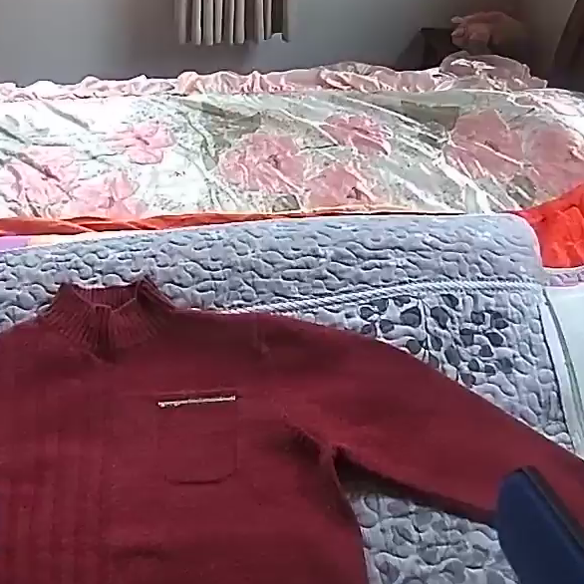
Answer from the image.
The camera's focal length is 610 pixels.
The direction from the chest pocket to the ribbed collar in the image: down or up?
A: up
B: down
A
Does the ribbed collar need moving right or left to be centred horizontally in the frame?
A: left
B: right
B
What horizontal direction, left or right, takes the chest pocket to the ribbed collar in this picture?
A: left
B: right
A
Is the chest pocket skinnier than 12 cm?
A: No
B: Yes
B
